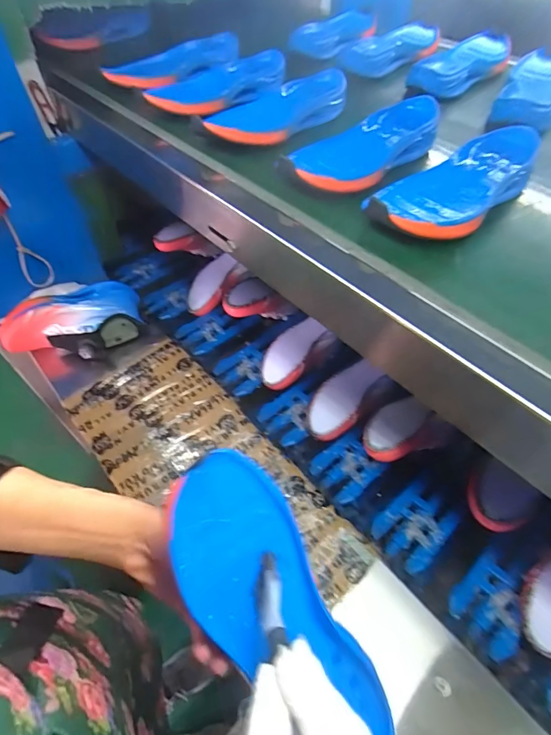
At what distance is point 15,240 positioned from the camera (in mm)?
782

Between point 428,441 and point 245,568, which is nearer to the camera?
point 245,568

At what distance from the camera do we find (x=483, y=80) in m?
0.672

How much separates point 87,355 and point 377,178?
603 mm

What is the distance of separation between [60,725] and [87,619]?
0.210 metres

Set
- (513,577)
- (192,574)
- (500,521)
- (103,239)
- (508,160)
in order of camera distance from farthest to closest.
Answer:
(103,239)
(513,577)
(500,521)
(508,160)
(192,574)

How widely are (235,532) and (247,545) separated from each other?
0.050 ft

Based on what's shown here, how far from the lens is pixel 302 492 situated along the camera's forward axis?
2.131ft

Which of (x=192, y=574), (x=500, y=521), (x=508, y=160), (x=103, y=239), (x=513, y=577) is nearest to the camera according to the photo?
(x=192, y=574)

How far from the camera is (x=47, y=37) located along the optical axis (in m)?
0.764

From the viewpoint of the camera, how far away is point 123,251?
0.998m

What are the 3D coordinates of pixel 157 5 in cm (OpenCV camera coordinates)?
(-23.5, -71.9, 78.4)

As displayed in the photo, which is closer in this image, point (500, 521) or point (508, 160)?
point (508, 160)

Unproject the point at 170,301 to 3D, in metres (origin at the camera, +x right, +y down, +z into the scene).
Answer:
(-0.249, -0.157, 0.946)

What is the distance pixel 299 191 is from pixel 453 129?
33.9 centimetres

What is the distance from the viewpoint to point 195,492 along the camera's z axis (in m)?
0.312

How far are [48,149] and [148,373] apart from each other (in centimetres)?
46.8

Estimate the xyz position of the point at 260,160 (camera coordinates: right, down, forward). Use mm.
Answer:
(-22, -294, 569)

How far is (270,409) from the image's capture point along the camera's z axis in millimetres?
782

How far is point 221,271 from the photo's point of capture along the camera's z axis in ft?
3.052

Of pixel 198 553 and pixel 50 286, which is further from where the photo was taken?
pixel 50 286

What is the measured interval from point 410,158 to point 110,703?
2.220ft

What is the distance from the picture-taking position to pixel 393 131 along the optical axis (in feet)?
1.771
